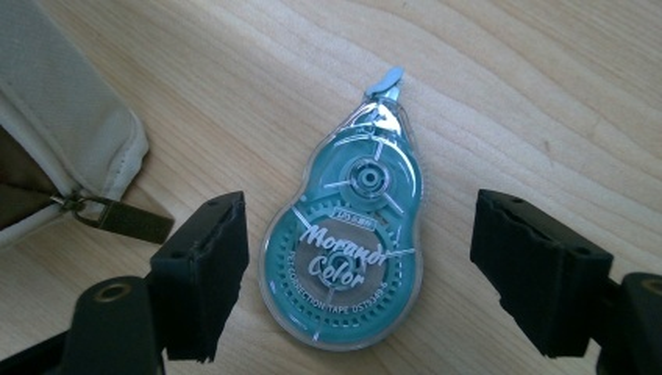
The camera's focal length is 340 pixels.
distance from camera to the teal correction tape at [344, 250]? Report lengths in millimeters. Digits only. 108
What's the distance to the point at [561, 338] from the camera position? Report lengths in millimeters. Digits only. 67
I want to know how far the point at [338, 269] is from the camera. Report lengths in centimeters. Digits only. 10.8
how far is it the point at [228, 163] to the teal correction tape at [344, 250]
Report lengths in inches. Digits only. 2.1
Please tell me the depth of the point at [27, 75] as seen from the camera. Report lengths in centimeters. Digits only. 7.5
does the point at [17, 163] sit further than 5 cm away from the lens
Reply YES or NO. YES
